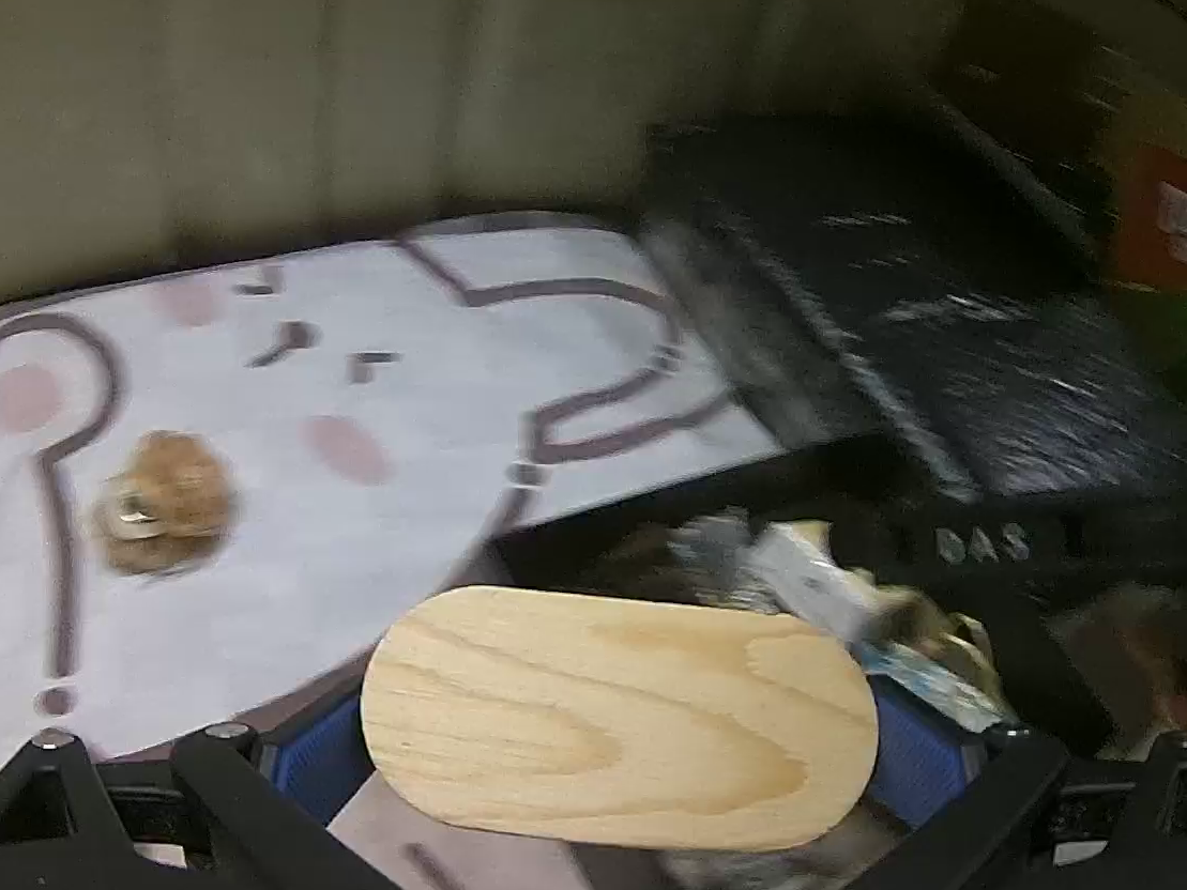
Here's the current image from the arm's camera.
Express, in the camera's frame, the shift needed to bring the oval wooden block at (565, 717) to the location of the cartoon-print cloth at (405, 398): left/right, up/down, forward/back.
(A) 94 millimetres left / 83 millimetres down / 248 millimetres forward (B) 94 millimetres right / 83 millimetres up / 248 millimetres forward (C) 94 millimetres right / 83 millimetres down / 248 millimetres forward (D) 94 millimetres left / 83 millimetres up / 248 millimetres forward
(D) 94 millimetres left / 83 millimetres up / 248 millimetres forward
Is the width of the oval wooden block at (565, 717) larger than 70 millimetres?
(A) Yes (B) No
(B) No
